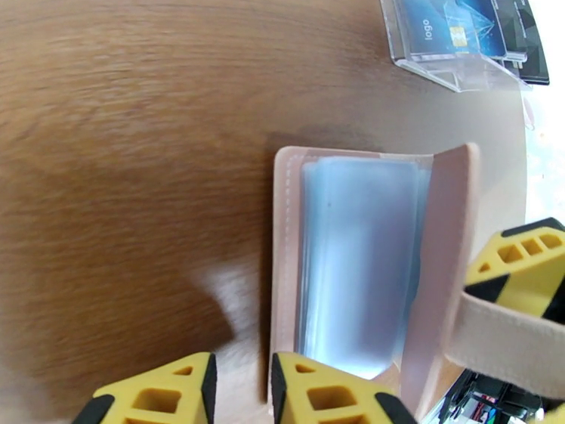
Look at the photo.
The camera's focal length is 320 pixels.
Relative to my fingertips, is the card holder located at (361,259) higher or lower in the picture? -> higher
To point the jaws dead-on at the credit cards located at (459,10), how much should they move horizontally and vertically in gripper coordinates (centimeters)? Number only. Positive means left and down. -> [-10.4, -12.0]
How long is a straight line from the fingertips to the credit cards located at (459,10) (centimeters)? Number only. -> 17.8
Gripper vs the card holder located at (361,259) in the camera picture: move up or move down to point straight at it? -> up
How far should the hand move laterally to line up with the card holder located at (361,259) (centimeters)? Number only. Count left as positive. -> -3.6
